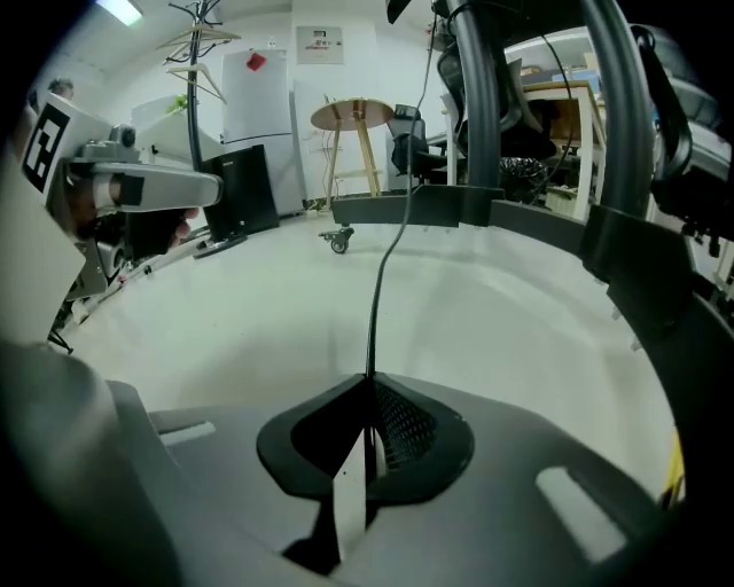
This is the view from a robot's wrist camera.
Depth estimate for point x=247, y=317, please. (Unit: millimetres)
approximately 221 millimetres
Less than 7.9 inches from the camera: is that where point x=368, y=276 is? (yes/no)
no
